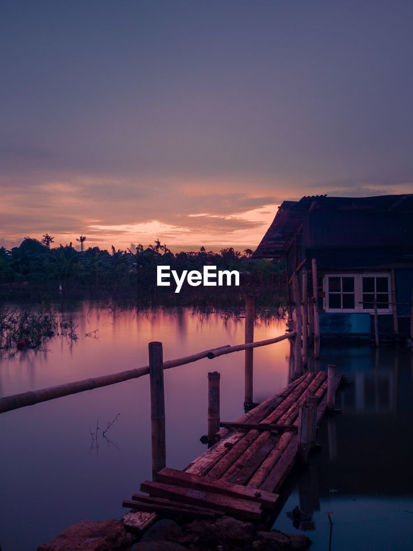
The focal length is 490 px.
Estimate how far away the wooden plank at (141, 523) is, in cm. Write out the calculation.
Edge pixels: (121, 519), (154, 522)
Actual span ≈ 28.2 cm
Span in the image = sqrt((154 - 121)^2 + (522 - 519)^2) = 33 px
Distance = focal length * actual span / span in the image = 490 * 28.2 / 33 = 418.7 cm
